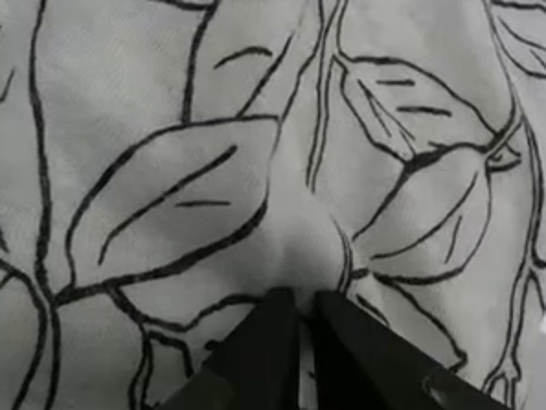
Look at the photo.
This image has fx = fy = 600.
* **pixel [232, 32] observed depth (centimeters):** 10.3
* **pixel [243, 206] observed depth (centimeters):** 10.0
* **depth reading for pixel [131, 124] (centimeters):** 9.3
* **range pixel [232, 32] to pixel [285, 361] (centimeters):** 5.7
